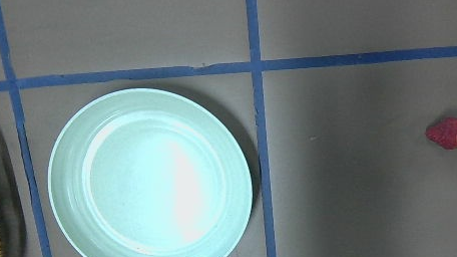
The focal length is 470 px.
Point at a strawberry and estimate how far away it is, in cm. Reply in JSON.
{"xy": [451, 134], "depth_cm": 43.6}
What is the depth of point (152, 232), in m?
0.481
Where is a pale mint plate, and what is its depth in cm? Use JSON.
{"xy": [150, 180], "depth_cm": 46.9}
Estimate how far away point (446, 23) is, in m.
0.436
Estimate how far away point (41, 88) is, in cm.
45.0
